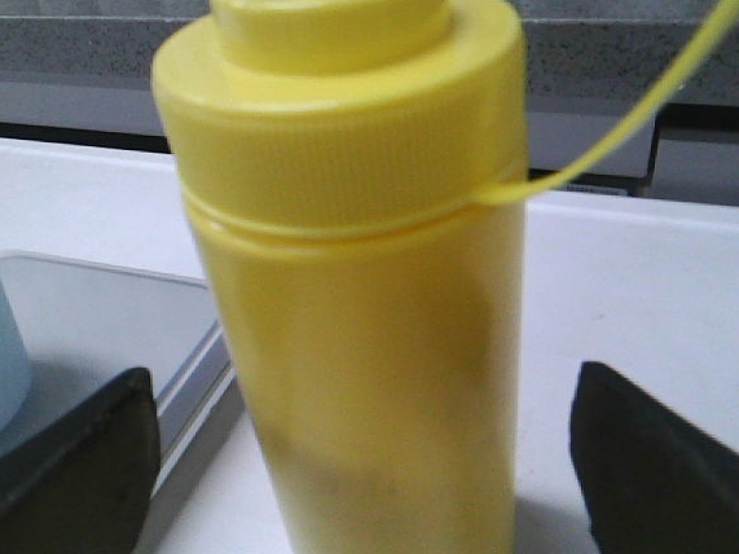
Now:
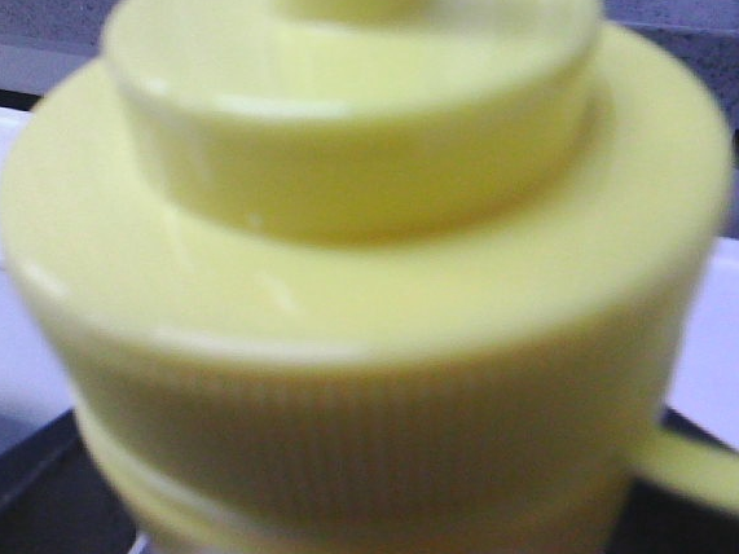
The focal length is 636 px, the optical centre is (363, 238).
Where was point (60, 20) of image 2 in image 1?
[71, 55]
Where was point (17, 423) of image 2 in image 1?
[73, 367]
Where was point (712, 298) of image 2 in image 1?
[646, 245]
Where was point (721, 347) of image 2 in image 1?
[652, 281]
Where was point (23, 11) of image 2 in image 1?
[38, 50]
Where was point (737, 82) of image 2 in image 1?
[648, 61]
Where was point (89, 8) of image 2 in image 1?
[98, 43]
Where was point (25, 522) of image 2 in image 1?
on the gripper
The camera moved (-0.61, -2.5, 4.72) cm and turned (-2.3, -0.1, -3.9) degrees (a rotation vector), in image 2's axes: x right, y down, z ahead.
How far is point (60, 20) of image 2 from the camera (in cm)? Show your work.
Same point in image 1: (71, 55)
Lens distortion: small
With the camera's turn undone = (71, 55) rotated by (2.3, 0.1, 3.9) degrees = (83, 7)
Shift in x = 83 - 60 = 23 px
Pixels from centre = 83 - 363 = -280 px
Depth = (focal length × move right - pixels from centre × move ahead) / shift = (636 × (-0.61) - (-280) × 4.72) / 23 = (-387.96 - (-1321.6)) / 23 = 933.64 / 23 = 40.6 cm
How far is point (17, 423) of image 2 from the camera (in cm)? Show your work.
Same point in image 1: (73, 367)
Lens distortion: small
With the camera's turn undone = (73, 367) rotated by (2.3, 0.1, 3.9) degrees = (69, 321)
Shift in y = 321 - 423 = -102 px
Pixels from centre = 321 - 238 = 83 px
Depth = (focal length × move down - pixels from centre × move ahead) / shift = (636 × (-2.5) - 83 × 4.72) / (-102) = (-1590 - 391.76) / (-102) = -1981.76 / (-102) = 19.4 cm
